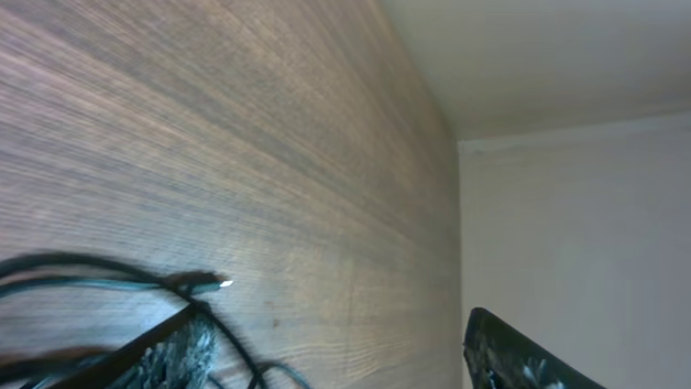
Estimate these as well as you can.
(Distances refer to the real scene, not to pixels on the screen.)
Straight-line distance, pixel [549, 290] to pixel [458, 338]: 18cm.
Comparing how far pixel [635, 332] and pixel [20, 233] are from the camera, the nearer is pixel [20, 233].
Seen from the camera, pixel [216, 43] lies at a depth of 19cm.
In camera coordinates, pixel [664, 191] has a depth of 58cm.
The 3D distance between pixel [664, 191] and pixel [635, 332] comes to 23cm.
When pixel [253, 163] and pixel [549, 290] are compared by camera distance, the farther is pixel [549, 290].
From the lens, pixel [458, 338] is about 64cm away.
